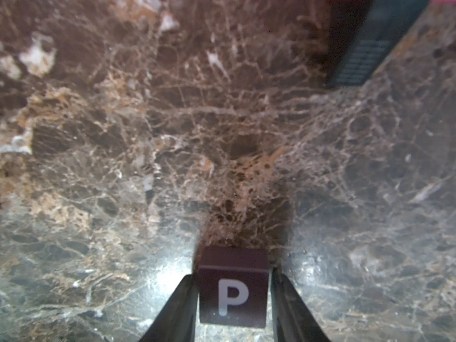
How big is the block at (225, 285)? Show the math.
Actual size ≈ 2.9 cm
Opposite edges: (199, 284), (267, 289)
Apparent size = √((267 - 199)² + (289 - 284)²) = 68 px
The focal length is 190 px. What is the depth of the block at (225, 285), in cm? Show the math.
Depth = focal length · actual size / apparent size = 190 · 2.9 / 68 = 8.1 cm
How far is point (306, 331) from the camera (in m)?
0.060
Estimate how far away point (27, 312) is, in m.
0.113
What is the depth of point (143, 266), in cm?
10.0
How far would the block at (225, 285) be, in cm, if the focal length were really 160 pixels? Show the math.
Depth = focal length · actual size / apparent size = 160 · 2.9 / 68 = 6.8 cm
